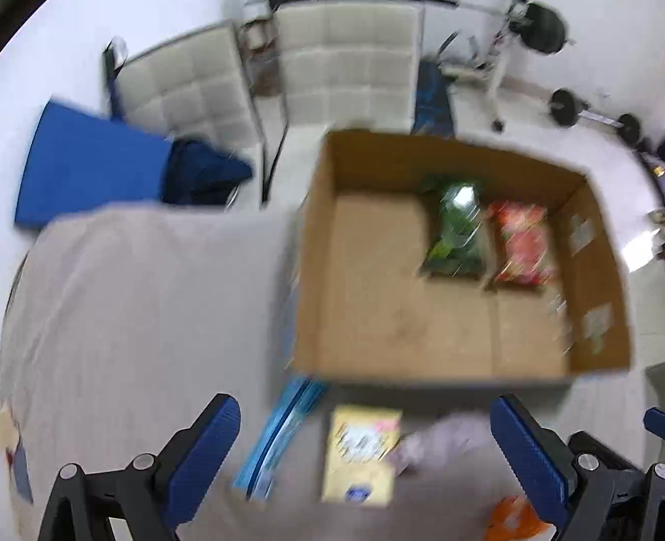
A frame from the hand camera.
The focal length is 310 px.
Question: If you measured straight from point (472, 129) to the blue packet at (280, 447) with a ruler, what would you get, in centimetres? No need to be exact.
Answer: roughly 165 cm

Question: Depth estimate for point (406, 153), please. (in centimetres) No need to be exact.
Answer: roughly 31 cm

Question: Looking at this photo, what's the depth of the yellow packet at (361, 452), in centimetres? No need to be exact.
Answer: roughly 24 cm

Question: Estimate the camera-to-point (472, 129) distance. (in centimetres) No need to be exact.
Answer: roughly 139 cm

